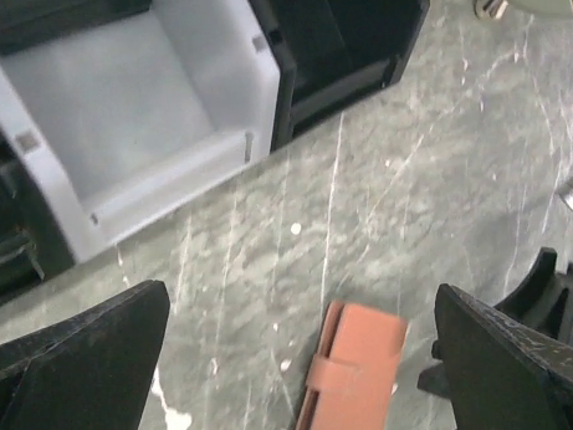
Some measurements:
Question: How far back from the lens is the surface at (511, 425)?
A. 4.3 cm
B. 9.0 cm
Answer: B

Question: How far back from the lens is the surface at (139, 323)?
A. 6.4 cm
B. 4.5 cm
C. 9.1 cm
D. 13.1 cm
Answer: D

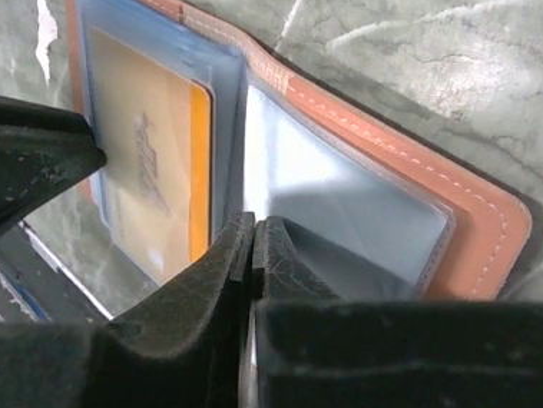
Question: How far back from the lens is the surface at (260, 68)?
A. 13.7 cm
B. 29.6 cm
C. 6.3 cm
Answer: A

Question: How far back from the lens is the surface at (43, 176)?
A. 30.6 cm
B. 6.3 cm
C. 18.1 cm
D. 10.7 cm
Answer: C

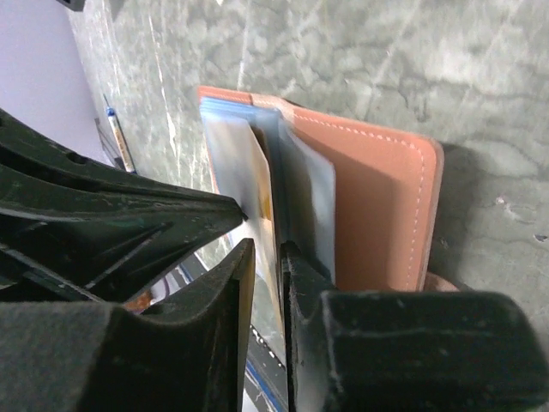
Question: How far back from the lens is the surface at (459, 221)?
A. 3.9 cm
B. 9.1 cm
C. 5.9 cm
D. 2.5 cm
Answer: B

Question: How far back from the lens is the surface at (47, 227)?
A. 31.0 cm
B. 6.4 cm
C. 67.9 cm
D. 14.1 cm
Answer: D

